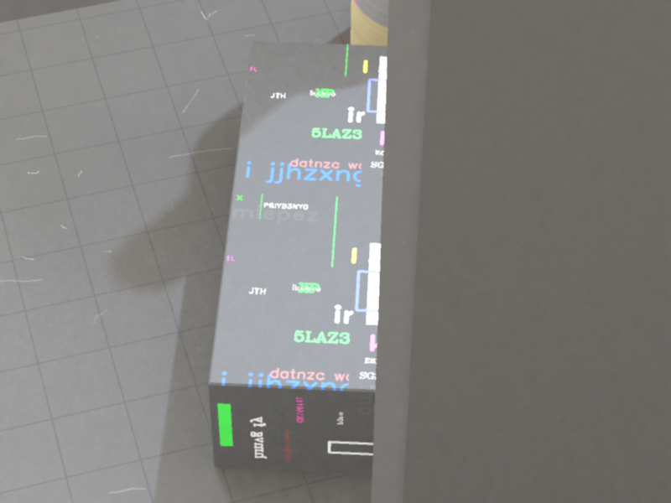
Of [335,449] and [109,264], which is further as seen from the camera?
[109,264]

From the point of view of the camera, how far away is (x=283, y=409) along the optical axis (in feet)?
2.563

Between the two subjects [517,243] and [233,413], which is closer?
[517,243]

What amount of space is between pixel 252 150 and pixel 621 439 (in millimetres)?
398

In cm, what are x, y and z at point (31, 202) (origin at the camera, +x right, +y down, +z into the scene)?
(-15.3, -2.5, 92.5)

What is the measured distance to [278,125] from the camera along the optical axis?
0.876 m

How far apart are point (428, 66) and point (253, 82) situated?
0.498 m

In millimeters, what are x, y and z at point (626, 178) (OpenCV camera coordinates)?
(67, -17, 424)

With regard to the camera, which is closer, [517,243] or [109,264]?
[517,243]

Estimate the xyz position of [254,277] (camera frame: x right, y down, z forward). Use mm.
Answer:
(-36, 11, 811)

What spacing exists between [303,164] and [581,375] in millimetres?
395

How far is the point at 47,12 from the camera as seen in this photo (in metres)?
1.386

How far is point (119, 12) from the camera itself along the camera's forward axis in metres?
1.024

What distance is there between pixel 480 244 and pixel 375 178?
409 millimetres

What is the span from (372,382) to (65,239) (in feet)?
0.692

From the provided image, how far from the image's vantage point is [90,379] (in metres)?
0.849

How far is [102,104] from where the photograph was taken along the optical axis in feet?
3.195

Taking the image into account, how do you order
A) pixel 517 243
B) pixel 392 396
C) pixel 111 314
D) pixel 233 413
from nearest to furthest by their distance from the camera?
1. pixel 517 243
2. pixel 392 396
3. pixel 233 413
4. pixel 111 314

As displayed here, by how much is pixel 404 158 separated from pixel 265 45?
498 mm

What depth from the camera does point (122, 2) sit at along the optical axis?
1.030 metres

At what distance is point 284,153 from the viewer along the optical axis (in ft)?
2.832

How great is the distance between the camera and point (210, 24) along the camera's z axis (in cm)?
101.8

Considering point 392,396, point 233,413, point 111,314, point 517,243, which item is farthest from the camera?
point 111,314
